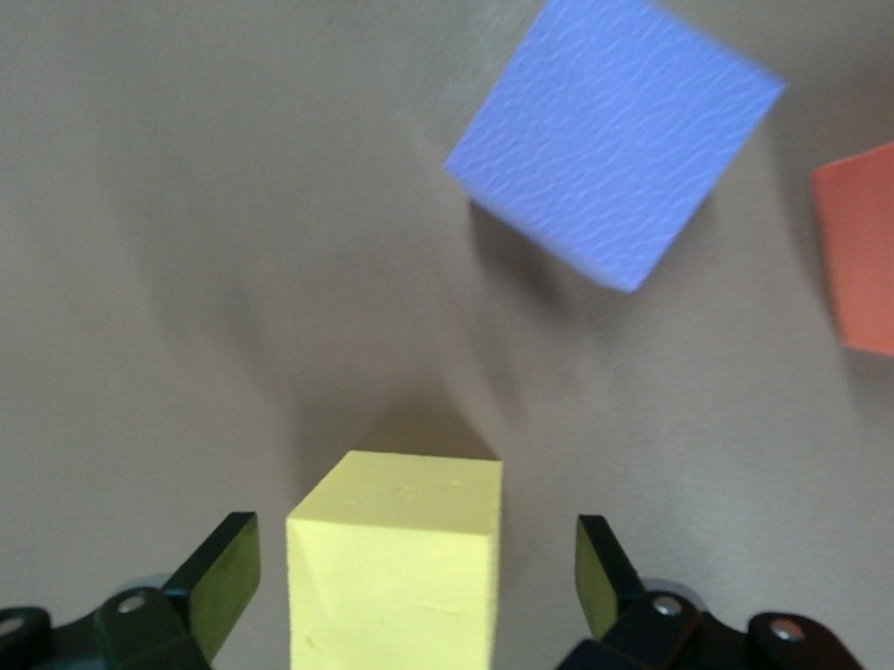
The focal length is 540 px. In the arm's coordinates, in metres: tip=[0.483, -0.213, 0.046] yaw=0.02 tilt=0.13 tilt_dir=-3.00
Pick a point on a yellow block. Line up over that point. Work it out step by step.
Yellow block: at (396, 536)
Going straight down, the gripper lands at: (417, 545)
Error right in the image: about -0.005 m
Error up in the image: about 0.005 m
Image right, in the arm's axes = (cos(yaw), sin(yaw)) = (cos(0.02), sin(0.02)) = (1.000, 0.020)
Image up, in the arm's axes = (-sin(yaw), cos(yaw)) = (-0.020, 1.000)
Move = error right * image right + error up * image up = -0.005 * (1.000, 0.020) + 0.005 * (-0.020, 1.000) = (-0.005, 0.005) m
New position = tip + move = (0.483, -0.213) + (-0.005, 0.005) = (0.478, -0.208) m
Length of the move = sqrt((-0.005)^2 + 0.005^2) = 0.007 m
Lined up before the move (within 0.02 m)? 0.007 < 0.02, so yes
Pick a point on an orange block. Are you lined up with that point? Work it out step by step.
Orange block: at (852, 187)
Going straight down, the gripper lands at: (417, 545)
Error right in the image: about 0.134 m
Error up in the image: about 0.105 m
Image right, in the arm's axes = (cos(yaw), sin(yaw)) = (cos(0.02), sin(0.02)) = (1.000, 0.020)
Image up, in the arm's axes = (-sin(yaw), cos(yaw)) = (-0.020, 1.000)
Move = error right * image right + error up * image up = 0.134 * (1.000, 0.020) + 0.105 * (-0.020, 1.000) = (0.132, 0.108) m
New position = tip + move = (0.483, -0.213) + (0.132, 0.108) = (0.615, -0.105) m
Length of the move = sqrt(0.132^2 + 0.108^2) = 0.171 m
Lined up (within 0.02 m)? 0.171 >= 0.02, so no
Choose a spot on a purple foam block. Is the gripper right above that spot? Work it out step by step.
Purple foam block: at (619, 112)
Going straight down, the gripper lands at: (417, 545)
Error right in the image: about 0.057 m
Error up in the image: about 0.120 m
Image right, in the arm's axes = (cos(yaw), sin(yaw)) = (cos(0.02), sin(0.02)) = (1.000, 0.020)
Image up, in the arm's axes = (-sin(yaw), cos(yaw)) = (-0.020, 1.000)
Move = error right * image right + error up * image up = 0.057 * (1.000, 0.020) + 0.120 * (-0.020, 1.000) = (0.055, 0.121) m
New position = tip + move = (0.483, -0.213) + (0.055, 0.121) = (0.538, -0.092) m
Length of the move = sqrt(0.055^2 + 0.121^2) = 0.133 m
Lined up (within 0.02 m)? 0.133 >= 0.02, so no
